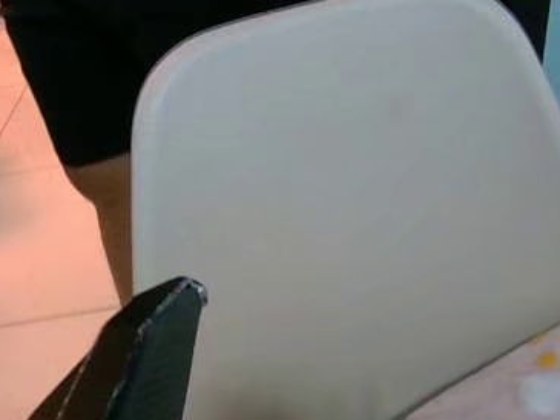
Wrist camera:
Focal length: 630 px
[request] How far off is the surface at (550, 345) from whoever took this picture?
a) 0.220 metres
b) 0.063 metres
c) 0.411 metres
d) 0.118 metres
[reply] c
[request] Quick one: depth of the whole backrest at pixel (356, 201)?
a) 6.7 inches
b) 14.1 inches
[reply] b
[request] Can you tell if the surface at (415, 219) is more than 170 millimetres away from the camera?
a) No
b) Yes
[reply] b
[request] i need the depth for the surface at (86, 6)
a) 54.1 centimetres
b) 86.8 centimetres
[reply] a
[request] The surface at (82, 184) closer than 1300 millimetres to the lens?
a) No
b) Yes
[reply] b
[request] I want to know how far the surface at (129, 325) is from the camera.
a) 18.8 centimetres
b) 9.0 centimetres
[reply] b
